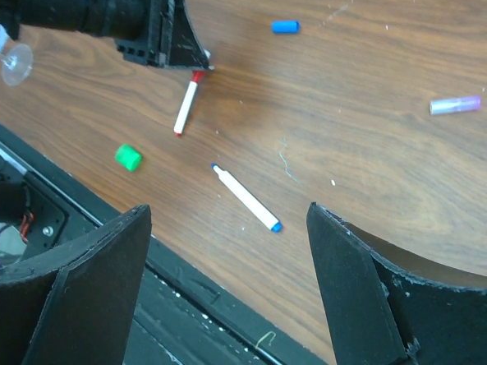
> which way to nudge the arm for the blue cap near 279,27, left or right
Right.
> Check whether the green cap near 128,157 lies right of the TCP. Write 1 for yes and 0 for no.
0
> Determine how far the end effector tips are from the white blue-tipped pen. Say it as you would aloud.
Twenty-three centimetres.
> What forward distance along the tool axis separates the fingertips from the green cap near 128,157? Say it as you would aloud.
Twenty-one centimetres.
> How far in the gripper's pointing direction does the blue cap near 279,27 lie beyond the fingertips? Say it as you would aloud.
Twenty-nine centimetres.
